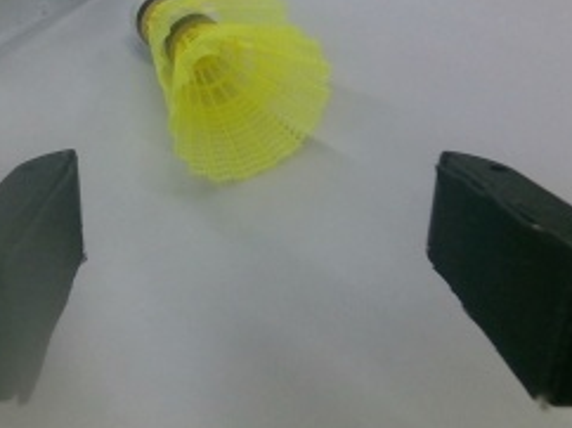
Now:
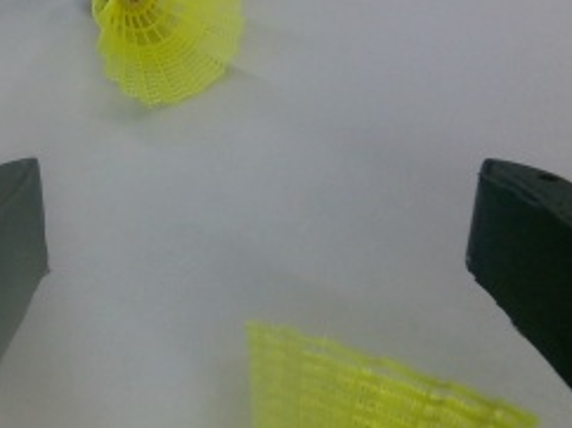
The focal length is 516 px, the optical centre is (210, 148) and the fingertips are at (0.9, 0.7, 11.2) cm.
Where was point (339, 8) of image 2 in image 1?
[425, 69]
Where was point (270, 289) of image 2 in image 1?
out of view
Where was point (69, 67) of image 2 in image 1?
[122, 123]
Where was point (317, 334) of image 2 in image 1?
out of view
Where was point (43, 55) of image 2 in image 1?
[93, 106]
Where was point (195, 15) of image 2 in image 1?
[270, 76]
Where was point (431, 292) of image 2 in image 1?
out of view
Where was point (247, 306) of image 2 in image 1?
out of view
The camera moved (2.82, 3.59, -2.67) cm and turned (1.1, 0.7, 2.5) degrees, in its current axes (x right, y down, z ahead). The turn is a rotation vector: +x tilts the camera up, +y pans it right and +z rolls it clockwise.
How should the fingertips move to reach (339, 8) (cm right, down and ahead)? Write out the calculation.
In image 1: (425, 69)
Lens distortion: small
Without the rotation = (425, 69) rotated by (-1.1, -0.7, -2.5) degrees = (414, 70)
Parallax in x = 414 − 339 = 75 px
Pixels from centre = 414 − 210 = 204 px
Depth = (focal length × move right − pixels from centre × move ahead) / parallax = (516 × 2.82 − 204 × (-2.67)) / 75 = (1455.12 − (-544.68)) / 75 = 1999.8 / 75 = 26.7 cm
Right of the camera = (x − centre x) × depth / focal length = (339 − 210) × 26.7 / 516 = 6.7 cm
Down from the camera = (y − centre y) × depth / focal length = (8 − 148) × 26.7 / 516 = -7.2 cm
Offset = (right, down, depth) − fingertips = (6.7, -7.2, 26.7) − (0.9, 0.7, 11.2) = (5.8, -7.9, 15.5) cm
Between the fingers? no
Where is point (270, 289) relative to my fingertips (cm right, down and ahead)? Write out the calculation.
In image 1: out of view, so can't triangulate
Depth by eye ≈ 17.3 cm
Right of the camera = (x − centre x) × depth / focal length = (270 − 210) × 17.3 / 516 = 2.0 cm
Down from the camera = (y − centre y) × depth / focal length = (289 − 148) × 17.3 / 516 = 4.7 cm
Offset = (right, down, depth) − fingertips = (2.0, 4.7, 17.3) − (0.9, 0.7, 11.2) = (1.1, 4.0, 6.1) cm
Between the fingers? no
